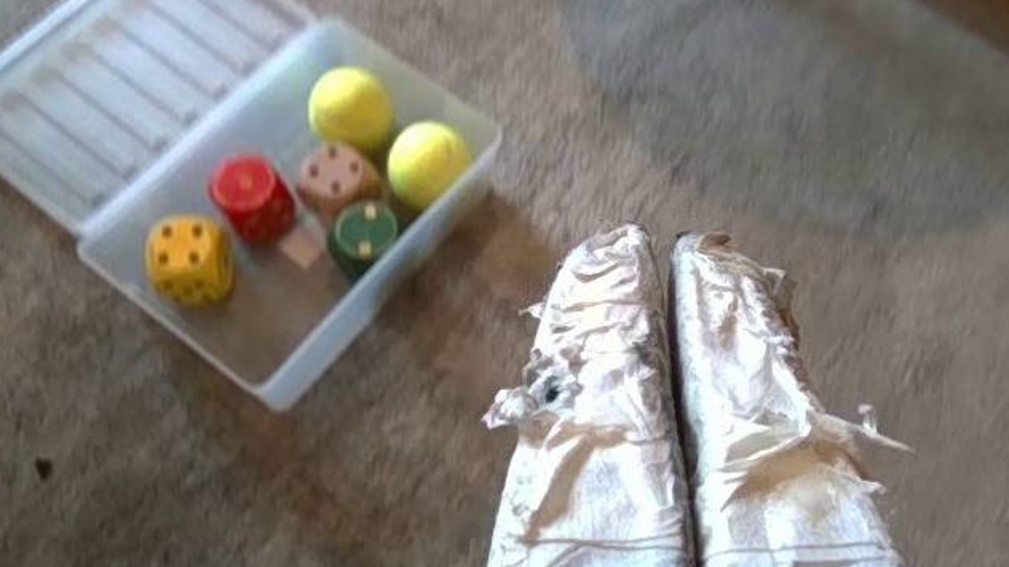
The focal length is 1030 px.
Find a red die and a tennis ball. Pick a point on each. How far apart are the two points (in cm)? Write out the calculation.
Red die: pixel (253, 198), depth ≈ 77.5 cm
Tennis ball: pixel (430, 150), depth ≈ 78.7 cm
Gap in the image plane ≈ 13.7 cm
Depth gap = 78.7 - 77.5 = 1.2 cm
Total distance = sqrt(gap in the image plane^2 + depth gap^2) = sqrt(13.7^2 + 1.2^2) = 13.8 cm
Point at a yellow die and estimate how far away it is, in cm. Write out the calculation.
Position in the image: (189, 259)
Edges: (189, 216), (189, 304)
Apparent span = 304 - 216 = 88 px
Physical span ≈ 6.5 cm
Distance from the camera = focal length * physical span / apparent span = 1030 * 6.5 / 88 = 76.1 cm
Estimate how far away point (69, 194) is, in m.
0.823
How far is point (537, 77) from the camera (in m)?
0.893
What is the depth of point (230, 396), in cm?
76.8
